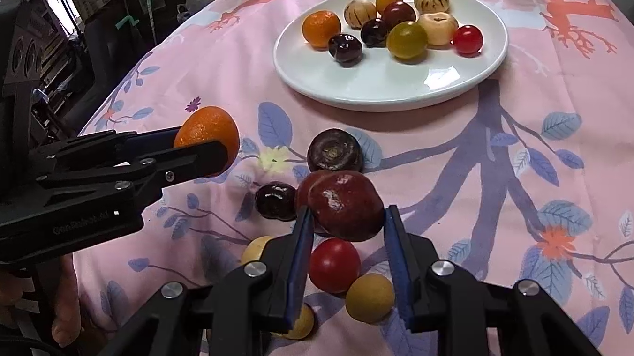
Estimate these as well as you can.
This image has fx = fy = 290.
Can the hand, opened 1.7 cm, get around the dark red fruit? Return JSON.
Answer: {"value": false}
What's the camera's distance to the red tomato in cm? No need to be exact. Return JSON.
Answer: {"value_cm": 15}
